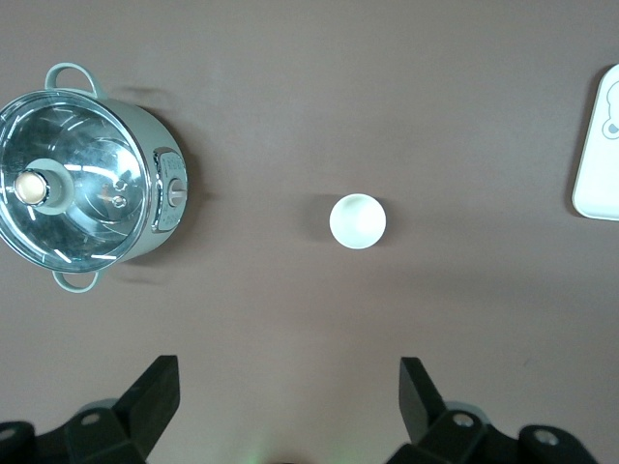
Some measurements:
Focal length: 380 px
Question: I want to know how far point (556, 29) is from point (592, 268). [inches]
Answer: 14.2 inches

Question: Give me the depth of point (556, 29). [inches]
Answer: 20.7 inches

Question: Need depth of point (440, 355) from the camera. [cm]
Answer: 63.2 centimeters

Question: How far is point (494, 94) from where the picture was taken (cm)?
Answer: 54.9 centimeters

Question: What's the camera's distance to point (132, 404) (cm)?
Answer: 11.6 centimeters

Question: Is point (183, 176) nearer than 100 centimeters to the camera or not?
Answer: Yes

